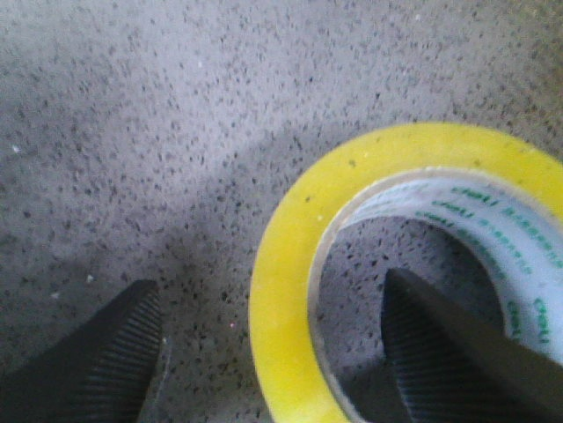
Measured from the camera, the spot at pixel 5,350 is 6.1 in away.
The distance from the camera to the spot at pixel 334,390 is 4.3 in.
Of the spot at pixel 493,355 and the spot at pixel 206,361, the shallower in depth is the spot at pixel 493,355.
